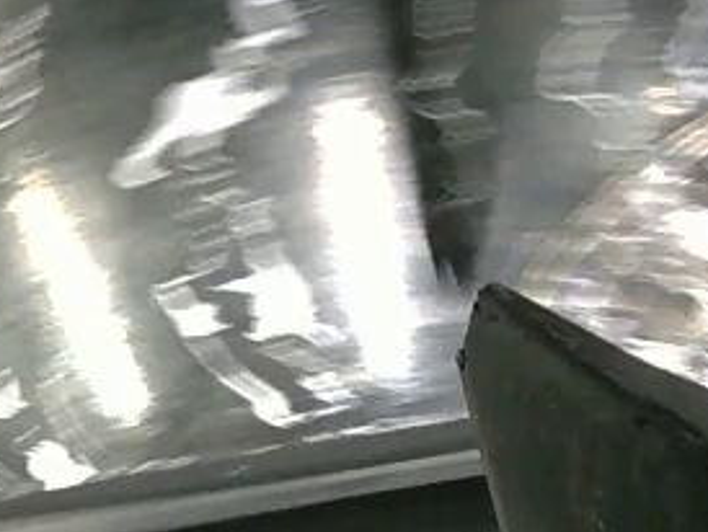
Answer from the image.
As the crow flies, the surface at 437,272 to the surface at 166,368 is 46 mm.
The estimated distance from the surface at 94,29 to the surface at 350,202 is 45 mm.
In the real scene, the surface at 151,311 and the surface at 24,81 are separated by 47 mm, point to point.
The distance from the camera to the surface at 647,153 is 147 mm.
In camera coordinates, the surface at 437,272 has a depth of 158 mm.
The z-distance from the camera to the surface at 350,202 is 144 mm.
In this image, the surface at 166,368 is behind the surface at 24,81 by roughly 46 mm.
